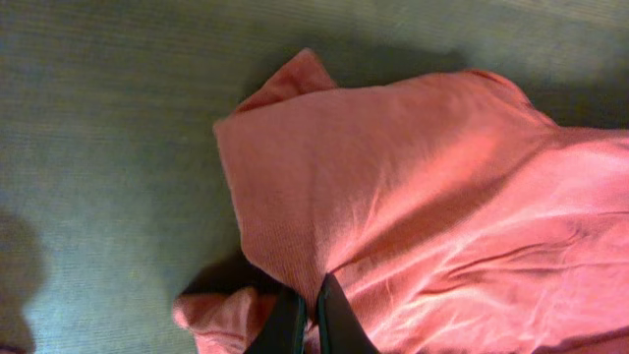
[request] Which lies at a shorter distance from the camera: the spot at pixel (172, 15) or the spot at pixel (486, 255)?
Options: the spot at pixel (486, 255) | the spot at pixel (172, 15)
[reply] the spot at pixel (172, 15)
[request] Tell me: the spot at pixel (23, 213) or the spot at pixel (557, 44), which is nearer the camera?
Options: the spot at pixel (557, 44) | the spot at pixel (23, 213)
[reply] the spot at pixel (23, 213)
[request] How far off is the spot at pixel (135, 178) from whoever took this picture?
Options: 744 millimetres | 176 millimetres | 460 millimetres | 284 millimetres
[reply] 176 millimetres
[request] The spot at pixel (449, 26) is how far from the camera?
Options: 98 millimetres | 204 millimetres | 47 millimetres
[reply] 204 millimetres
[request] Along the viewing direction, how far away is the spot at pixel (162, 229)?
Options: 302 millimetres | 187 millimetres
[reply] 187 millimetres
